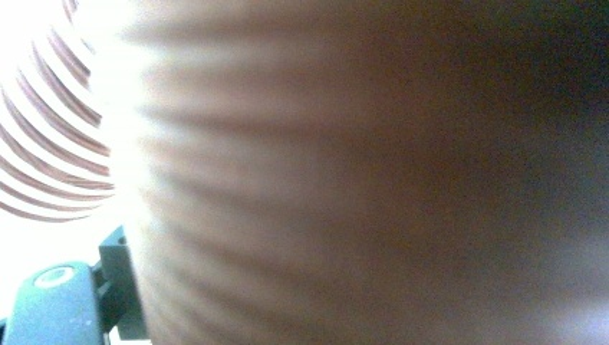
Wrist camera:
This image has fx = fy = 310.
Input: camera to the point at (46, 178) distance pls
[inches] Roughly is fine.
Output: 6 inches
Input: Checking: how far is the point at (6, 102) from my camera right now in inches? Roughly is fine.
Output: 5 inches
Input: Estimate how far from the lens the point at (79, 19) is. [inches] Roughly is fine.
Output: 5 inches
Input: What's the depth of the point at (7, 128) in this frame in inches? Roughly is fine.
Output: 6 inches
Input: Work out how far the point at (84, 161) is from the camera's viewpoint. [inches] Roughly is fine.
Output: 6 inches
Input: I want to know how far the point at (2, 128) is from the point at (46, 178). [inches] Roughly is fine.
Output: 1 inch
